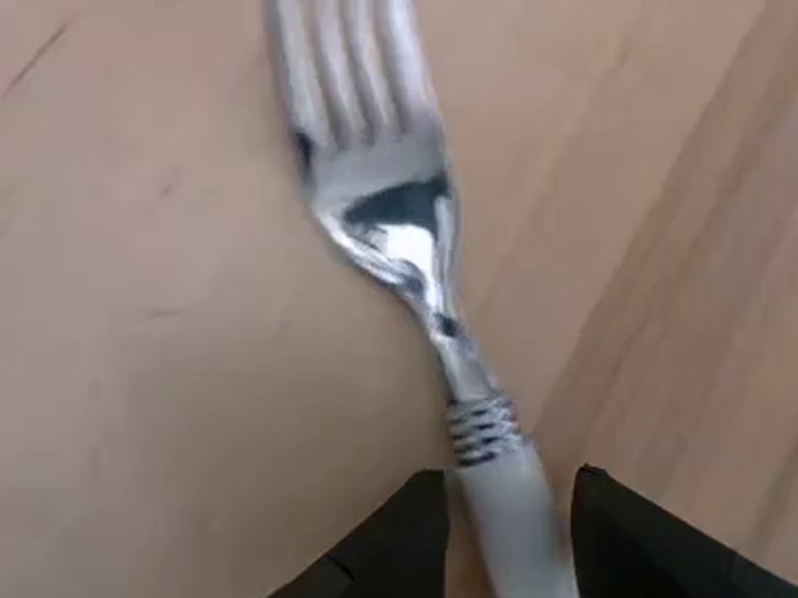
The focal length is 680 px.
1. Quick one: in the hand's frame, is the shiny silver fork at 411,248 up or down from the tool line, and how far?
You'd move 38 millimetres up.
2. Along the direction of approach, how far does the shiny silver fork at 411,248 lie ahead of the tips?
The shiny silver fork at 411,248 is 9 millimetres ahead.
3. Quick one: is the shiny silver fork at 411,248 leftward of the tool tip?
yes
